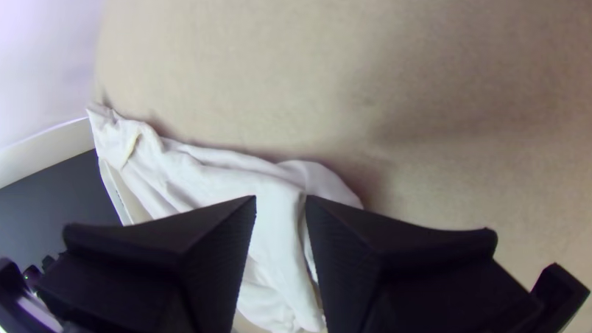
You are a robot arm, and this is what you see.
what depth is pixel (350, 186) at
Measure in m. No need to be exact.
0.14
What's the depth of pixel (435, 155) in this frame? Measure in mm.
103
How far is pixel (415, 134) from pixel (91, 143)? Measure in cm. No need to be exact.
170
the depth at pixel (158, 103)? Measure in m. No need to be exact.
0.24
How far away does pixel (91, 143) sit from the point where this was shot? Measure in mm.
1181
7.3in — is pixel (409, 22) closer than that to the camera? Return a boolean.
true
